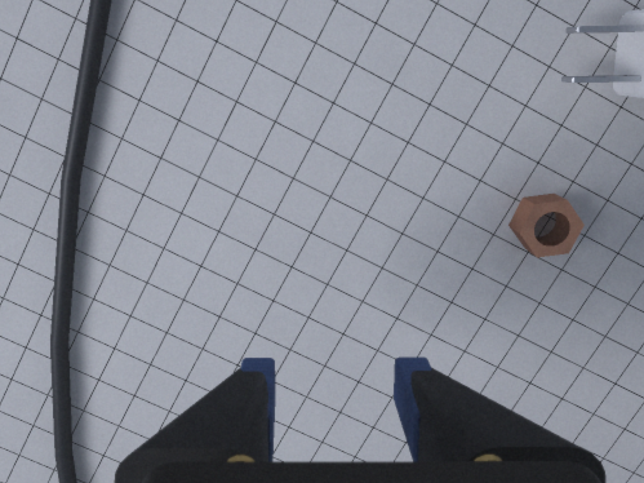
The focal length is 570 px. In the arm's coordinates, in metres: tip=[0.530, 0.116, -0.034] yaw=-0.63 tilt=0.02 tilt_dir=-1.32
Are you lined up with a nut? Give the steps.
Nut: pixel (559, 231)
Going straight down, the gripper lands at: (320, 298)
Gap right in the picture: about 0.069 m
Gap up in the picture: about 0.022 m
Picture right, in the arm's axes = (cos(yaw), sin(yaw)) = (cos(-0.63), sin(-0.63)) = (0.808, -0.589)
Picture up, in the arm's axes = (-sin(yaw), cos(yaw)) = (0.589, 0.808)
Move = gap right * picture right + gap up * picture up = 0.069 * (0.808, -0.589) + 0.022 * (0.589, 0.808) = (0.069, -0.023) m
Goal = tip + move = (0.530, 0.116) + (0.069, -0.023) = (0.599, 0.093) m
Length of the move = sqrt(0.069^2 + (-0.023)^2) = 0.073 m
Lined up (within 0.02 m)? 0.073 >= 0.02, so no
